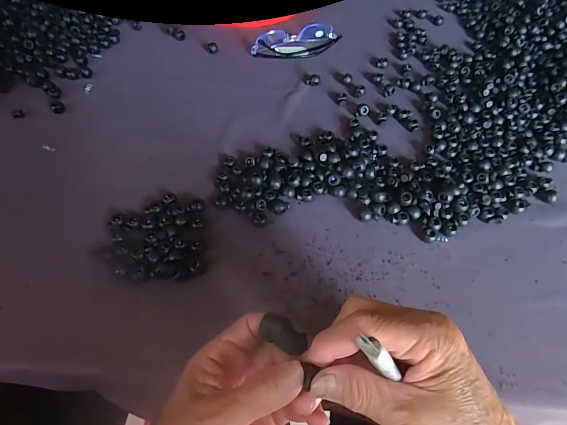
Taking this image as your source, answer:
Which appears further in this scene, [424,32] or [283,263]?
[424,32]

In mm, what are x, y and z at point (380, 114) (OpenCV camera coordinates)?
(123, -124, 468)

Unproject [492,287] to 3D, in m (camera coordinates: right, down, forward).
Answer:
(0.202, 0.073, 0.357)

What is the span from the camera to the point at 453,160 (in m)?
0.433

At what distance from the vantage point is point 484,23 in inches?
22.91

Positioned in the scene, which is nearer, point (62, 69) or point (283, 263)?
point (283, 263)

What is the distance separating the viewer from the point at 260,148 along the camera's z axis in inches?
17.31

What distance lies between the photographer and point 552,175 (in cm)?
42.7

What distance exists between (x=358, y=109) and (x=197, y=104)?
213mm

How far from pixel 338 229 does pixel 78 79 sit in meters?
0.394

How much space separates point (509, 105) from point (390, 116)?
0.157 meters

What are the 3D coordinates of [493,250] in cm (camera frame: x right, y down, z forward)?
(21.6, 3.9, 38.0)

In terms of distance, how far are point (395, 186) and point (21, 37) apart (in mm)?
526

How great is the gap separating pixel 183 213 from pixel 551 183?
1.343ft

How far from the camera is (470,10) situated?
2.001 ft

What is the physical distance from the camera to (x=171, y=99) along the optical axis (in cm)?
49.7

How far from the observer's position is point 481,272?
1.205 ft

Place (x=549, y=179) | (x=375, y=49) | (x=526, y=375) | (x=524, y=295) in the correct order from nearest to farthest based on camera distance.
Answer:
(x=526, y=375) → (x=524, y=295) → (x=549, y=179) → (x=375, y=49)

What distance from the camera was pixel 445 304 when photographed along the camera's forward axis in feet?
1.140

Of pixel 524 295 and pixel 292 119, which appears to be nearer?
pixel 524 295

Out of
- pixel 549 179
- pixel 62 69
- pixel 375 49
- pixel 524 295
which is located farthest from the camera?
pixel 375 49

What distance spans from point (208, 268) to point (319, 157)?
170 mm

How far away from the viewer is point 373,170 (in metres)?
0.416
